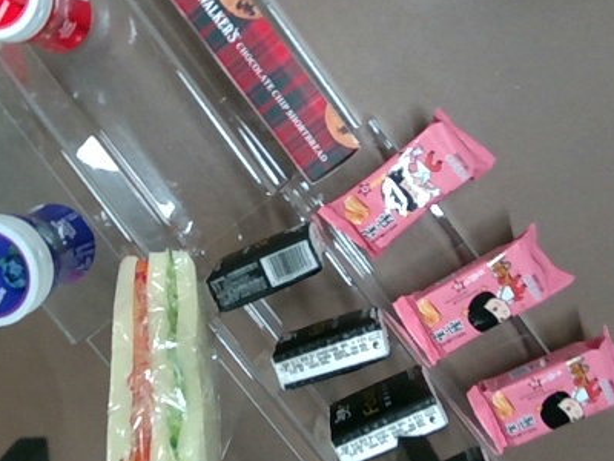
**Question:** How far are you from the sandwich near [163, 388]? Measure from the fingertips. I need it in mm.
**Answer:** 159

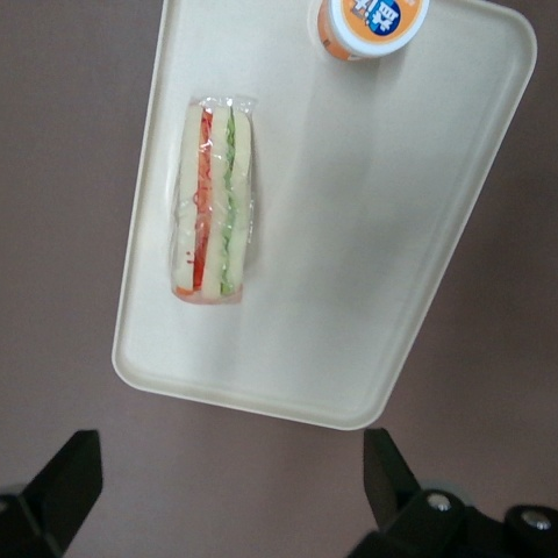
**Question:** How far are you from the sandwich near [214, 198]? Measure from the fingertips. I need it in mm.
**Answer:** 185

